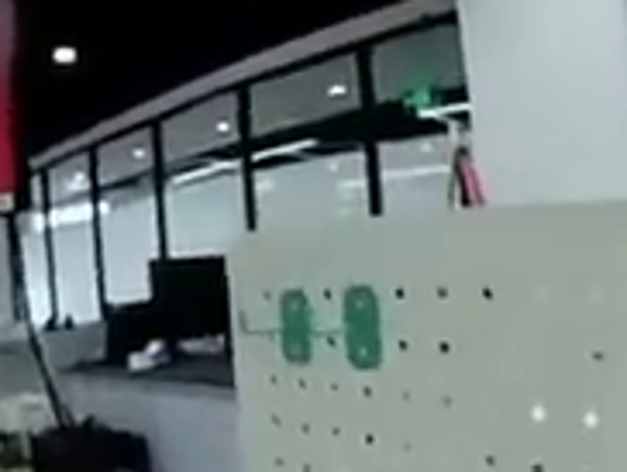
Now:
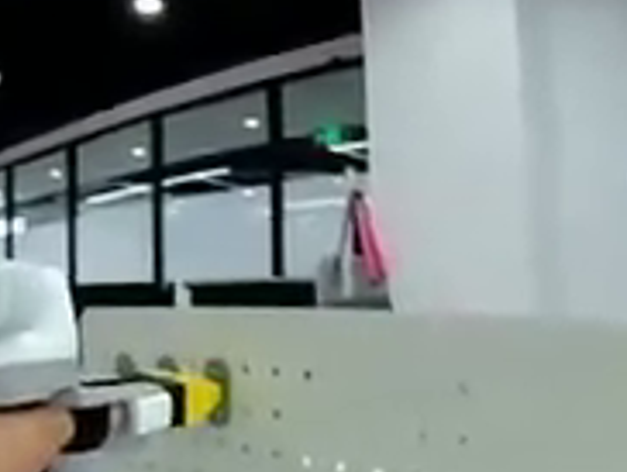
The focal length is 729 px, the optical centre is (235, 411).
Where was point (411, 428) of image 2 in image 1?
out of view
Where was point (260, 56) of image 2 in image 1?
[346, 18]
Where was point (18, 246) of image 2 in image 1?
[104, 229]
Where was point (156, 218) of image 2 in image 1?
[248, 194]
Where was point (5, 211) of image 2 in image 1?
[89, 195]
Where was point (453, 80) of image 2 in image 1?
[554, 28]
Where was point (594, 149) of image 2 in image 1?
out of view
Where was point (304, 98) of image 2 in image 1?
[395, 59]
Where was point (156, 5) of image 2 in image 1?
out of view
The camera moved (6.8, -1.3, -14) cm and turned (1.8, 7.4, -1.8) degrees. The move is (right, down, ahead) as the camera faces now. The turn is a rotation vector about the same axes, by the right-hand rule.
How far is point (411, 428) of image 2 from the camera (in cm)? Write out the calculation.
Match in image 1: out of view, so can't triangulate
Depth by eye ≈ 38.3 cm
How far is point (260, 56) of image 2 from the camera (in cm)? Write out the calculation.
Match in image 1: (346, 18)
Lens distortion: too large to triangulate
Depth by eye ≈ 398.7 cm
